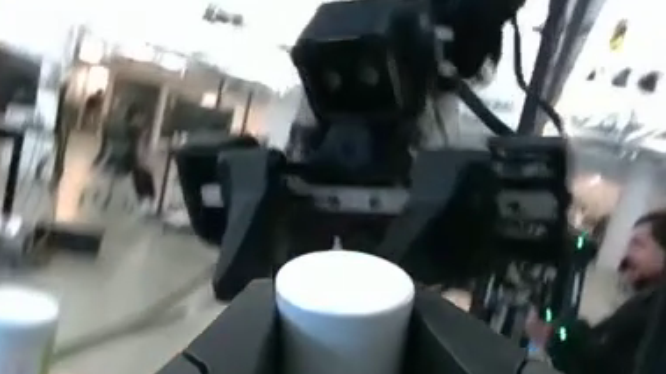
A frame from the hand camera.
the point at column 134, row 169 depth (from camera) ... 4874 millimeters
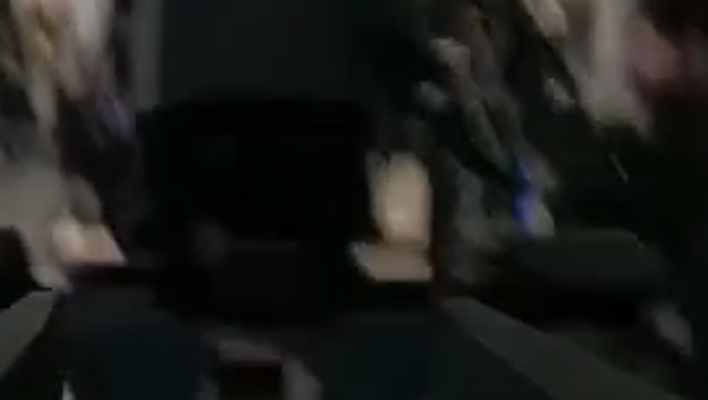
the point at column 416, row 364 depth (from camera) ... 191 millimeters
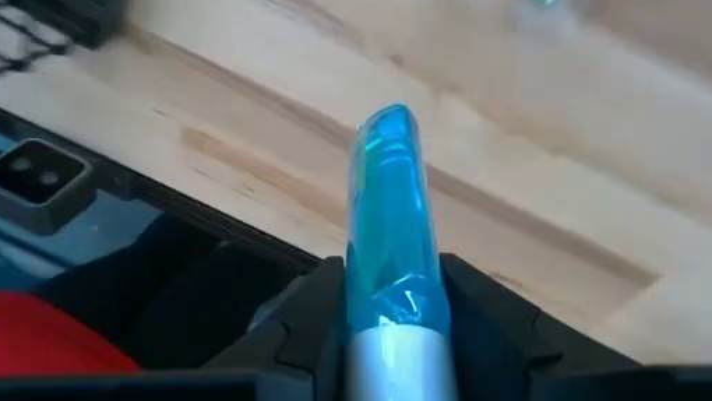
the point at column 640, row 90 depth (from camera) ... 188 millimeters
